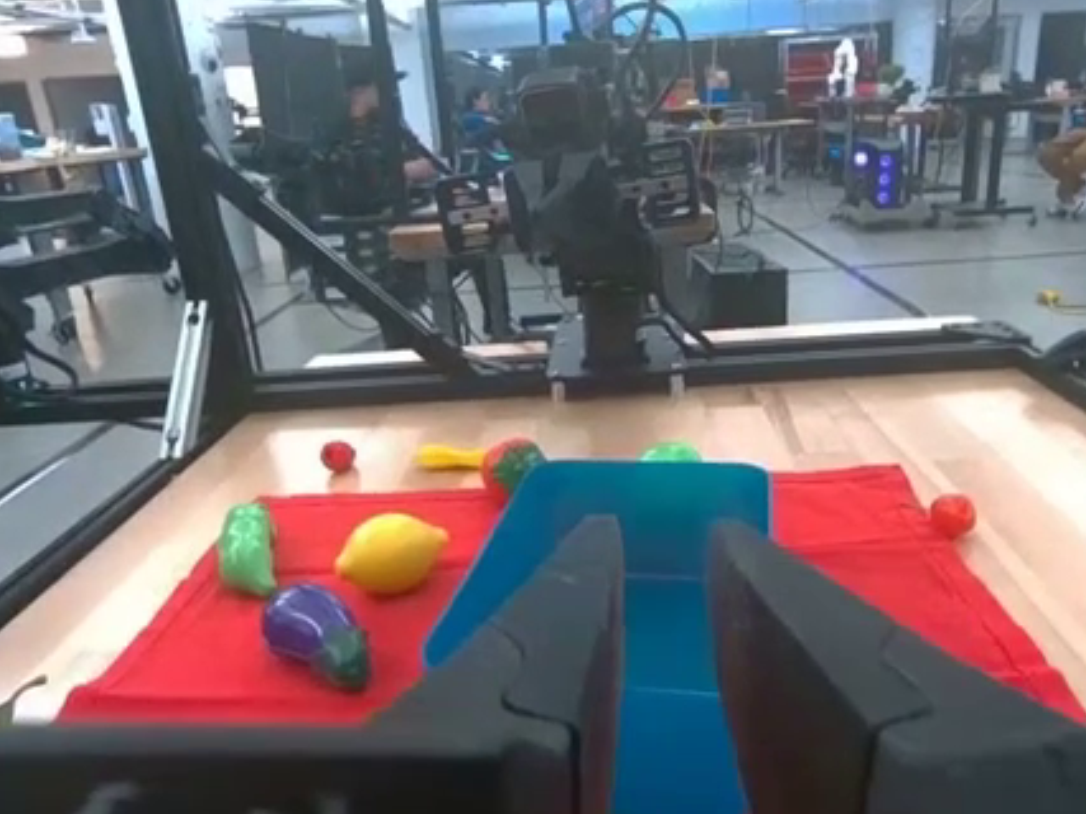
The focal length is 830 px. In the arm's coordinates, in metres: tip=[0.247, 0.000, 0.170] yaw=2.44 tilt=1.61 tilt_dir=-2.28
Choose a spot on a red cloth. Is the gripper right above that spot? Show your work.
Red cloth: at (197, 672)
Spot straight below the gripper: below the image
Offset right in the image ≈ -0.215 m
Offset up in the image ≈ 0.247 m
Image right, in the arm's axes = (cos(yaw), sin(yaw)) = (cos(2.44), sin(2.44)) = (-0.764, 0.645)
Image up, in the arm's axes = (-sin(yaw), cos(yaw)) = (-0.645, -0.764)
Move = offset right × image right + offset up × image up = -0.215 × (-0.764, 0.645) + 0.247 × (-0.645, -0.764) = (0.005, -0.327) m
Target = tip + move = (0.247, 0.000) + (0.005, -0.327) = (0.252, -0.327) m
Length of the move = √(0.005² + (-0.327)²) = 0.327 m
Lined up (within 0.02 m)? 0.327 ≥ 0.02, so no
